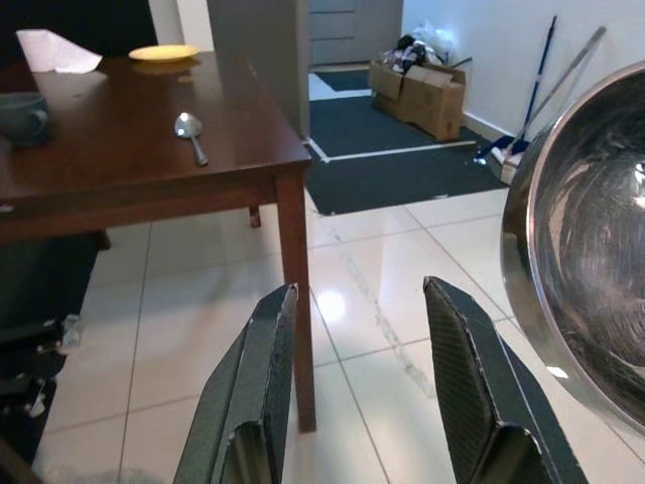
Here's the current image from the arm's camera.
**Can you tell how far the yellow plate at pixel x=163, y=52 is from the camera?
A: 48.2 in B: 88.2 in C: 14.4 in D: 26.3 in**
A: 48.2 in

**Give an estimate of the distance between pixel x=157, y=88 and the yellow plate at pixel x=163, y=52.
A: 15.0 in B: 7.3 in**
A: 15.0 in

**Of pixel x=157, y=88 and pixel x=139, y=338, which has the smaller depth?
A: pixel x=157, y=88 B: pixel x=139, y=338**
A: pixel x=157, y=88

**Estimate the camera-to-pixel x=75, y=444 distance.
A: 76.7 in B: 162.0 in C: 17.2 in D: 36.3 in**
D: 36.3 in

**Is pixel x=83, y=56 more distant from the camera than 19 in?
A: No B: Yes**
B: Yes

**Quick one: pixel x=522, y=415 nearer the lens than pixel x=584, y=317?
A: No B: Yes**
B: Yes

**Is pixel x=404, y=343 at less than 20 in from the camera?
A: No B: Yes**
A: No

